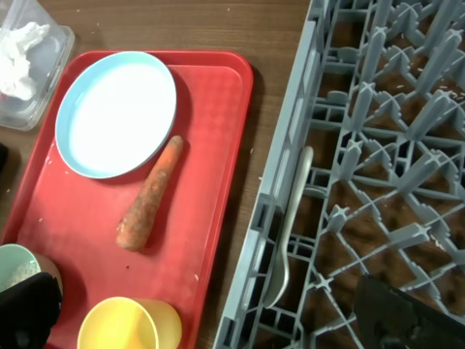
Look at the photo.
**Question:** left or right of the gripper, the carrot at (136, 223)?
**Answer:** left

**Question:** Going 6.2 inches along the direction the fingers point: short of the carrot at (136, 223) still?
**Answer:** yes

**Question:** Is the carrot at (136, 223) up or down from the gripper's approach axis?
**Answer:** down

